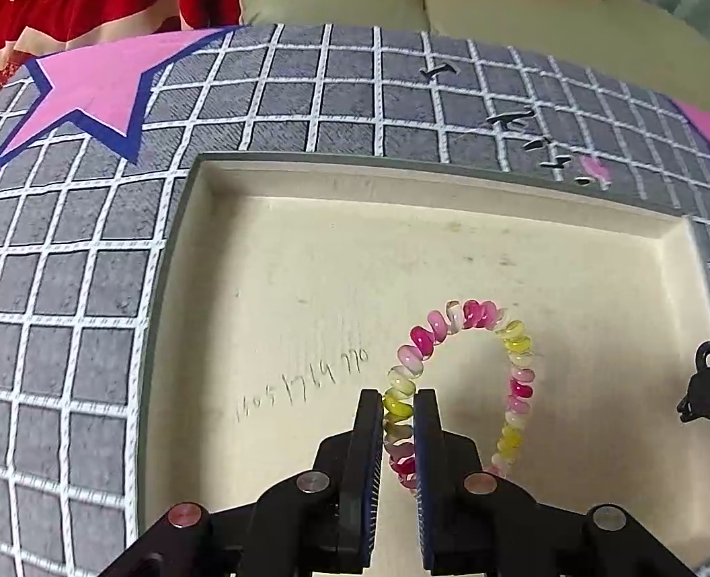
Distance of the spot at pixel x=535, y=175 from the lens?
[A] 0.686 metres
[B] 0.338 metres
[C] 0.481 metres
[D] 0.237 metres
D

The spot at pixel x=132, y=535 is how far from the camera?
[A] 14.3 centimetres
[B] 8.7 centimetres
A

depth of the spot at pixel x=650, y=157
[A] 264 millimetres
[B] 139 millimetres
A

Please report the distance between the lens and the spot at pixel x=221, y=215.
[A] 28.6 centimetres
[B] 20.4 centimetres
B

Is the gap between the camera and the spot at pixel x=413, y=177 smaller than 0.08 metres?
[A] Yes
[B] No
B

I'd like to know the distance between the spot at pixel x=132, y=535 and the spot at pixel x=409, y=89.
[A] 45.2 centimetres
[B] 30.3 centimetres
B

